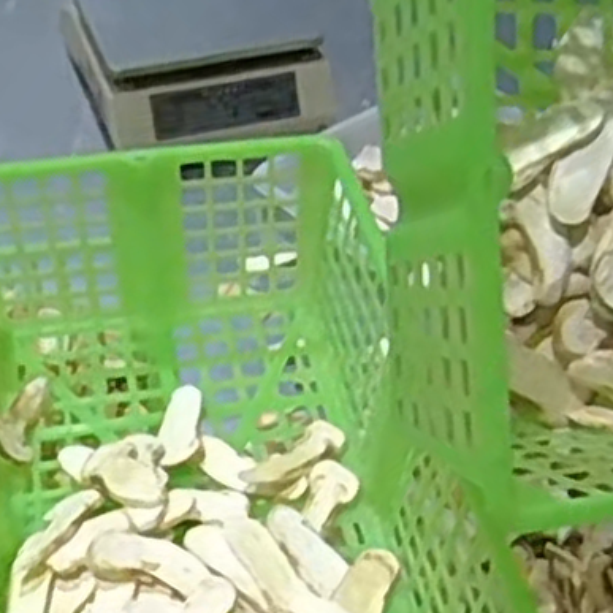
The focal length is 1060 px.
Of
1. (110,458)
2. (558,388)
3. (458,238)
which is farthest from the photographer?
(110,458)

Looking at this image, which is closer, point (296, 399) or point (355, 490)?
point (355, 490)

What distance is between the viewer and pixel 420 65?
1.181 ft

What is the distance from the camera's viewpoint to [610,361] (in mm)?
406

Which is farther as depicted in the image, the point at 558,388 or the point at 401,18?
the point at 558,388

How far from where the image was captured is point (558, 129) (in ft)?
1.36

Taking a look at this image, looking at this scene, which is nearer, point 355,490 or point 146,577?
point 146,577

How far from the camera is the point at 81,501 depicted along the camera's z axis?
1.625 feet

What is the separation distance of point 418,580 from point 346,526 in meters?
0.06

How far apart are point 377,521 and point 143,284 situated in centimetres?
19.7

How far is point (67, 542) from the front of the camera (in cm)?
47.0

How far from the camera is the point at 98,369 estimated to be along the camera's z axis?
60.5cm

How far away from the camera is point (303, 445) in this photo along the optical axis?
538 mm

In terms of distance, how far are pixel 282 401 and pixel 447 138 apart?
0.863 ft

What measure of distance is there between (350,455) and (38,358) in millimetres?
190

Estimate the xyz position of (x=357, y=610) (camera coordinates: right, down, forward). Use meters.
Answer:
(0.023, 0.135, 0.458)

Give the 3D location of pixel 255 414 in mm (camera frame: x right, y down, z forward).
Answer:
(-27, 58, 568)

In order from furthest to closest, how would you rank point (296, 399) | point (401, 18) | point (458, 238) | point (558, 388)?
point (296, 399) > point (558, 388) > point (401, 18) > point (458, 238)

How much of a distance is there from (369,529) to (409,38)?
0.778ft

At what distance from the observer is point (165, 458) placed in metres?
0.52

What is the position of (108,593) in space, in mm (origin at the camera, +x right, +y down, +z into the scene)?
(-88, 126, 456)

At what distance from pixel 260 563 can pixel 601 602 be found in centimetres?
22.2

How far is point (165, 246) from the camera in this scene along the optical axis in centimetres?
58.8
